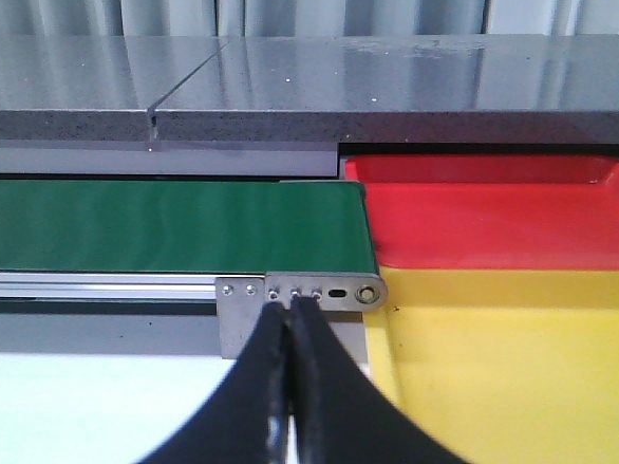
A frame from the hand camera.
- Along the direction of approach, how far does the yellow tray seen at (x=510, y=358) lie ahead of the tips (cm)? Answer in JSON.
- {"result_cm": 20.4}
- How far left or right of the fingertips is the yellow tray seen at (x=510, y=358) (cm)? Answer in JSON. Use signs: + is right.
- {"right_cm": 15.1}
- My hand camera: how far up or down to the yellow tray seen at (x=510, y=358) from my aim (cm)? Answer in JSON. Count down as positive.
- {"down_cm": 16.0}
